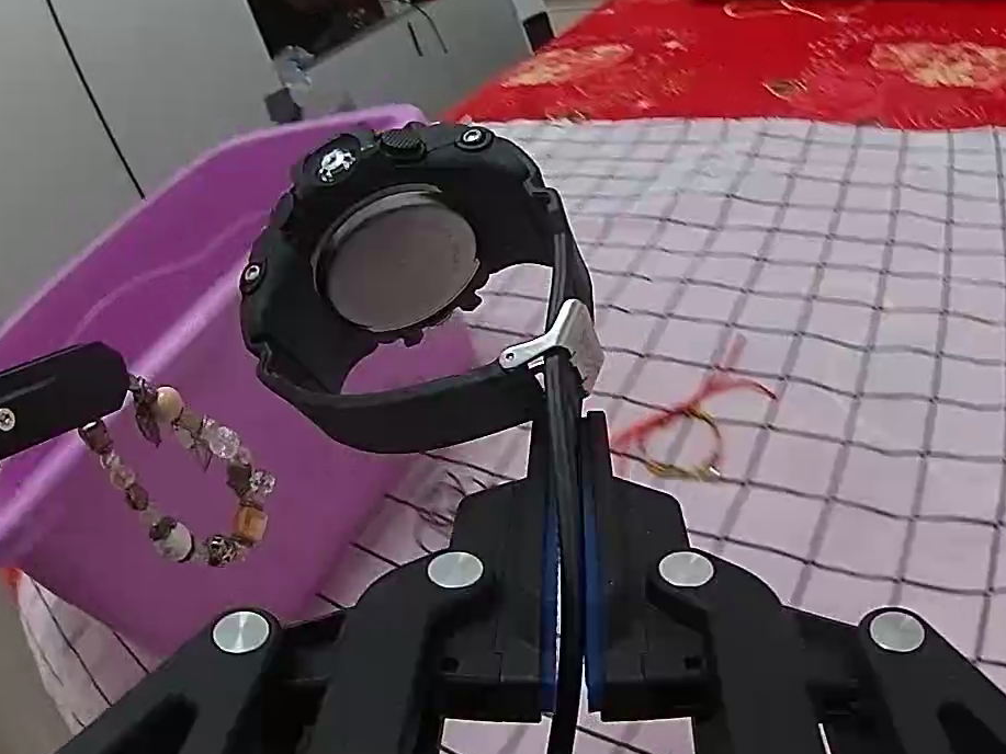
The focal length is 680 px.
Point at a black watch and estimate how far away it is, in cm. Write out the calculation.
Location: (385, 238)
Endpoints: (389, 130), (438, 447)
Apparent span = √((438 − 389)² + (447 − 130)²) = 321 px
Physical span ≈ 6.0 cm
Depth = focal length × physical span / apparent span = 680 × 6.0 / 321 = 12.7 cm
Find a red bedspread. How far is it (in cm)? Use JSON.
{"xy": [916, 59], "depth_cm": 74.1}
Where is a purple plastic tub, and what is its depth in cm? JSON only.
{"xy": [154, 287], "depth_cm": 45.6}
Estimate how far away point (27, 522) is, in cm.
18.3
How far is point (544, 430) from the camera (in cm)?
10.6
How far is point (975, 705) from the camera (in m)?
0.052
